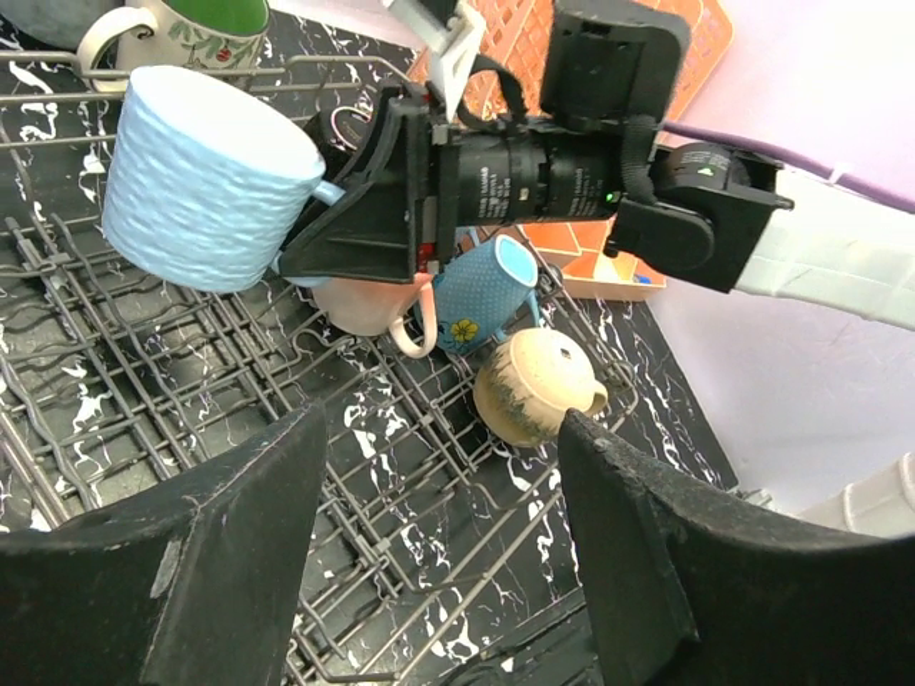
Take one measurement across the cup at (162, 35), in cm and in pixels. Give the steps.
Actual span ≈ 12.3 cm
Endpoints: (86, 35), (263, 35)
Span in pixels = 263 − 86 = 177 px
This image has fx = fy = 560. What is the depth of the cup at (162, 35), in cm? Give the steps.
Depth = focal length × actual span ÷ span in pixels = 560 × 12.3 ÷ 177 = 38.9 cm
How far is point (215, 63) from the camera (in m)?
0.44
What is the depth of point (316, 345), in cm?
47.2
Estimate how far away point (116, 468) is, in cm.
34.6
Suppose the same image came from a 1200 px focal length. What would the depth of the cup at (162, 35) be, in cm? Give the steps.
Depth = focal length × actual span ÷ span in pixels = 1200 × 12.3 ÷ 177 = 83.4 cm
